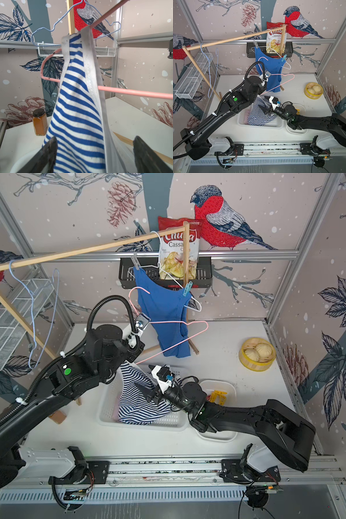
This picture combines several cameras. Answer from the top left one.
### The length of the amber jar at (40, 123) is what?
That's around 0.113 metres.

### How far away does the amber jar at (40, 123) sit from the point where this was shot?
Approximately 0.412 metres.

